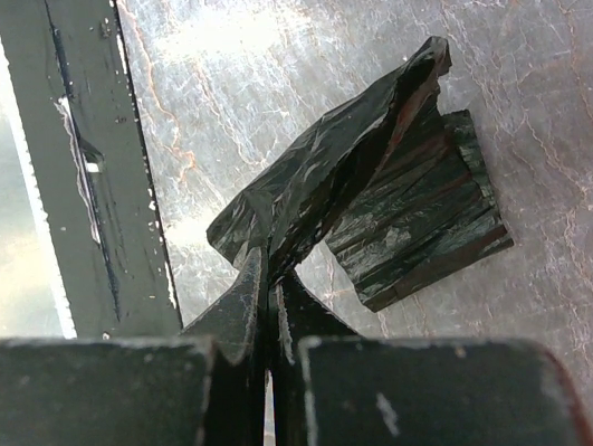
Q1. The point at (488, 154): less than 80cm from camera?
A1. Yes

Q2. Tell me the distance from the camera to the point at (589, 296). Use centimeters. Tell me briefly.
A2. Depth: 32.9cm.

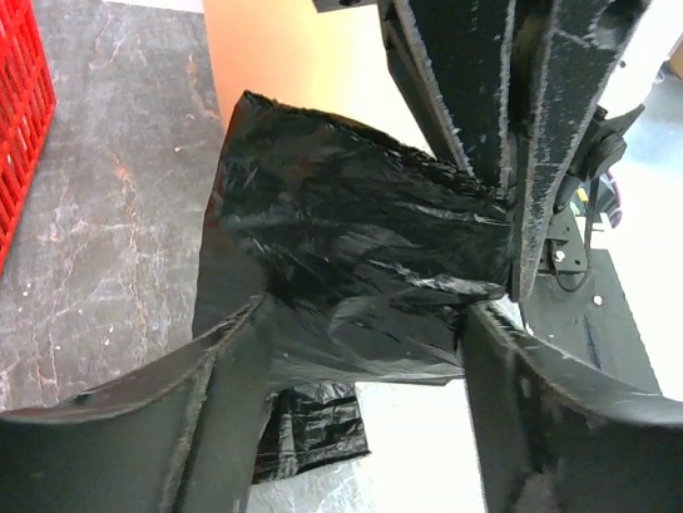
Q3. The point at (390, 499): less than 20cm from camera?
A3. No

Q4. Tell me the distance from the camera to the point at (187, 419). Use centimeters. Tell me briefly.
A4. Depth: 7.8cm.

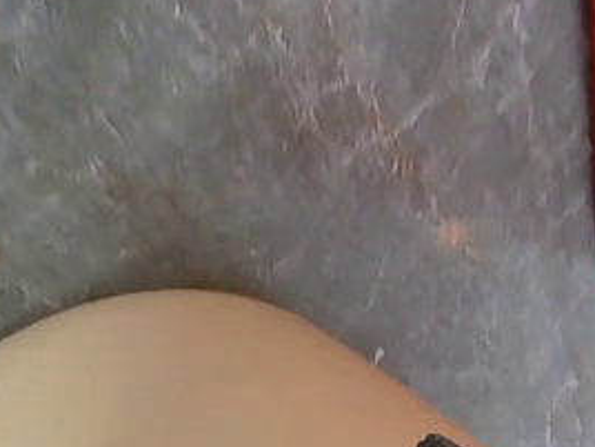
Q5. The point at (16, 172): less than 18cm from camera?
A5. No

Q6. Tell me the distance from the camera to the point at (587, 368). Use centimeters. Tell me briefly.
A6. Depth: 46.7cm.

